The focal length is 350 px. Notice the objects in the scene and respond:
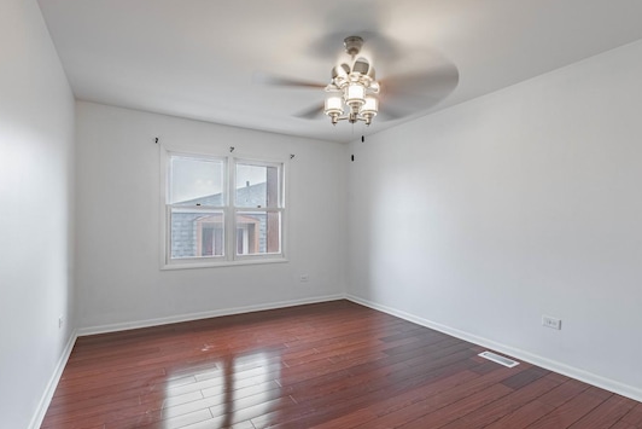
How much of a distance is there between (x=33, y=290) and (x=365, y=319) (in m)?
3.32

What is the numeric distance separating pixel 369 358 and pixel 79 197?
346 centimetres

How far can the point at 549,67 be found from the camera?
2848 millimetres

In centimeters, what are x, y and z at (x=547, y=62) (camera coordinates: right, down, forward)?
(181, -121, 277)

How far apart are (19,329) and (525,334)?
12.1 feet

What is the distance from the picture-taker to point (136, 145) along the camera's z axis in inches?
162

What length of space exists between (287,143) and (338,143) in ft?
2.89

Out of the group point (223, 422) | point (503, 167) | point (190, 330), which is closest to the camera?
point (223, 422)

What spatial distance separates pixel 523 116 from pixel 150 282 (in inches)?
171

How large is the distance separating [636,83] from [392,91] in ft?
5.77

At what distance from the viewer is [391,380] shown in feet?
8.87

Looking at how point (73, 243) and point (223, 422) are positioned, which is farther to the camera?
point (73, 243)

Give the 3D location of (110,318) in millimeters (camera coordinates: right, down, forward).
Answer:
(-2367, 1174, 3923)

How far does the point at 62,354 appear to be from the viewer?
2.97 meters

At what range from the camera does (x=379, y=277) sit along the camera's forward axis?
487cm

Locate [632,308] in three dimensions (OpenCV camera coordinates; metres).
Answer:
(2.26, 0.68, 2.43)

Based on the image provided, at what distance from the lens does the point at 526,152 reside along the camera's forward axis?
311 centimetres

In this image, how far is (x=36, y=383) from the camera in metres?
2.13

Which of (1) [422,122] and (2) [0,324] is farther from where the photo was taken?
(1) [422,122]

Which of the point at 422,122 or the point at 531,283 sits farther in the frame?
the point at 422,122

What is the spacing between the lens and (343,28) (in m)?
2.32

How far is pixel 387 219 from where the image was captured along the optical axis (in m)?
4.72

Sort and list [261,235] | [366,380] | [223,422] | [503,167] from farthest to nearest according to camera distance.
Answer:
[261,235]
[503,167]
[366,380]
[223,422]
